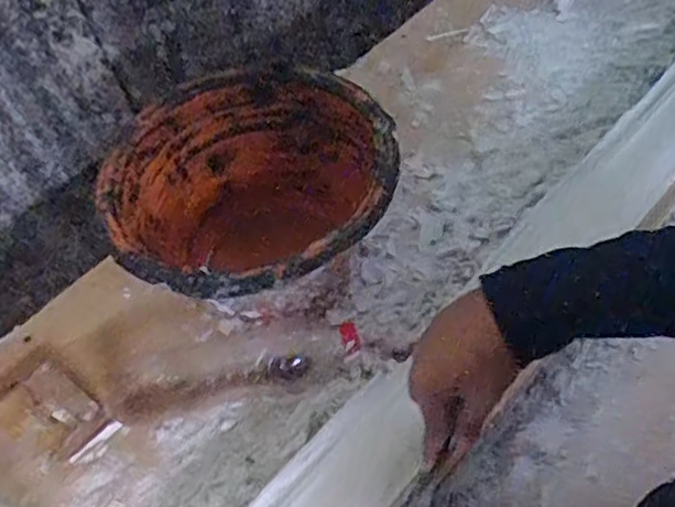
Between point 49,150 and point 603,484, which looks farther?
point 49,150

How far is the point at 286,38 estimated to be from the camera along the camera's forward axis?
140.1cm

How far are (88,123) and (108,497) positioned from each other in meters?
0.779

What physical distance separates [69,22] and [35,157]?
0.851ft

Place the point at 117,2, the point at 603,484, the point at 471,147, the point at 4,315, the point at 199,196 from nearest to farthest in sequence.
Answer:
the point at 603,484
the point at 199,196
the point at 471,147
the point at 117,2
the point at 4,315

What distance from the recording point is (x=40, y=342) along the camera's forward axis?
0.699 metres

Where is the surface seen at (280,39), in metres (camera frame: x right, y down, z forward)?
(-0.116, -0.435, 1.397)

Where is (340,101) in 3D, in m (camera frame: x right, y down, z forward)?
(0.003, -0.142, 0.643)

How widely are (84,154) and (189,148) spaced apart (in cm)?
63.0

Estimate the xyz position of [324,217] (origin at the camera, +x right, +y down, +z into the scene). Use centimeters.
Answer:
(-1.3, -3.7, 70.4)

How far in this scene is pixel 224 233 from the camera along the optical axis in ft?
2.336

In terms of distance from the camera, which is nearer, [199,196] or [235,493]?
[235,493]

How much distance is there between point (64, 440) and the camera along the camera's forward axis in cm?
61.6

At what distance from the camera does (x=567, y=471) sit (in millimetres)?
568

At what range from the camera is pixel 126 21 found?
43.98 inches

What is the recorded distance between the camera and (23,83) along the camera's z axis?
109.6 centimetres

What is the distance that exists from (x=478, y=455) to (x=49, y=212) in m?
0.957

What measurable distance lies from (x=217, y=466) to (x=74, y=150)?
0.802m

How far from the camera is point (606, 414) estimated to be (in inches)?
23.36

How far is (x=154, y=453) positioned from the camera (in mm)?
616

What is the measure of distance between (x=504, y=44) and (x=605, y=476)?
566 mm

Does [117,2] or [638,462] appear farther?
[117,2]

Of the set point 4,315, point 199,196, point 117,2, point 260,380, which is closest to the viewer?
point 260,380
